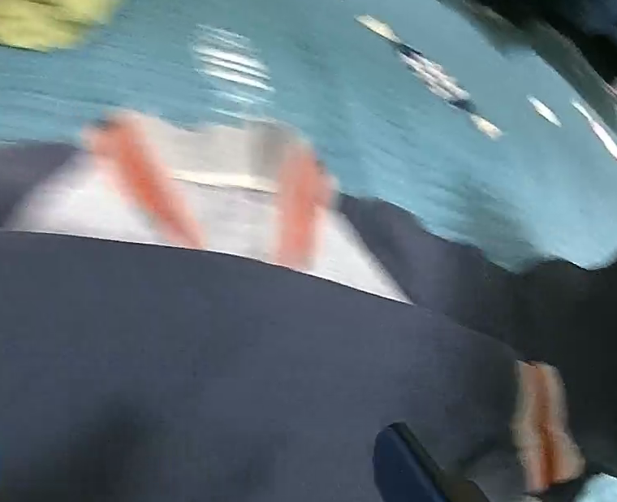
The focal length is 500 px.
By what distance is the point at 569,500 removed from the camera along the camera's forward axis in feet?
0.900

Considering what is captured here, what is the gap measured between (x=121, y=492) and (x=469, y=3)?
793mm

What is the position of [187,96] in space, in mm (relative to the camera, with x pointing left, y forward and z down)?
(68, 277, -92)

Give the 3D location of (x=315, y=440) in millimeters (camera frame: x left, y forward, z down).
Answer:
(-5, 203, 81)

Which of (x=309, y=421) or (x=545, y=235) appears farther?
(x=545, y=235)

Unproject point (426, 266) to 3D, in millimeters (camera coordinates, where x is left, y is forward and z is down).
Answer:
(-73, 300, 9)

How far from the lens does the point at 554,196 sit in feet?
1.547

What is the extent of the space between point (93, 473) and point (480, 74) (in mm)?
554

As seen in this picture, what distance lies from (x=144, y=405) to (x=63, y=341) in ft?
0.129

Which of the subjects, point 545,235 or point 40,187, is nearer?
point 40,187

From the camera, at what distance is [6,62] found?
22.7 centimetres

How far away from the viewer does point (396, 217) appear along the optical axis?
1.012ft

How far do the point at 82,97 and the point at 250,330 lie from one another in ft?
0.511

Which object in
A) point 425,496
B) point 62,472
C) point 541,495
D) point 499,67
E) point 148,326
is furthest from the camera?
point 499,67

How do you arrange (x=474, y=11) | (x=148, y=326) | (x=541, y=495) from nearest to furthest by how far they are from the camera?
(x=148, y=326)
(x=541, y=495)
(x=474, y=11)

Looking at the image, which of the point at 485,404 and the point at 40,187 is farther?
the point at 485,404

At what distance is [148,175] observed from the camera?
225 millimetres

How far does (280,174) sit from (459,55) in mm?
379

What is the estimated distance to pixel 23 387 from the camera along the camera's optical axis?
0.151 m

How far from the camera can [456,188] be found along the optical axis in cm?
36.8

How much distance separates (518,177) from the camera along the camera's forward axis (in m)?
0.441

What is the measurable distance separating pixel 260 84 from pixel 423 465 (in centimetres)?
27.6

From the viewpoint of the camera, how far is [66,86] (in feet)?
0.781
